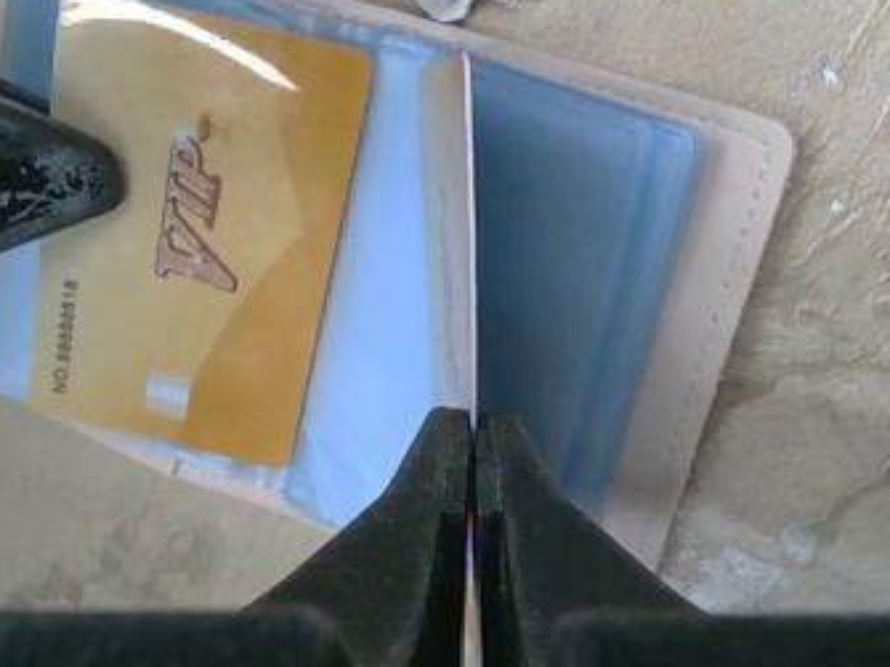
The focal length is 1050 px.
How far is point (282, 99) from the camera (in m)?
0.187
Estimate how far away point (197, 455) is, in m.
0.213
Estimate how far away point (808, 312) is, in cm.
16.7
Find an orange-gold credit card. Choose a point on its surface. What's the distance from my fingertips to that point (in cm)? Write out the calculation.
Where the fingertips would meet: at (474, 431), depth: about 15.0 cm
Orange-gold credit card: at (184, 298), depth: about 20.2 cm
Ahead = object depth - fingertip depth = 20.2 - 15.0 = 5.2 cm
Right of the fingertips: about -5.6 cm
Down from the fingertips: about -2.0 cm
Straight-line distance = sqrt(ahead^2 + right^2 + down^2) = sqrt(5.2^2 + (-5.6)^2 + (-2.0)^2) = 7.9 cm
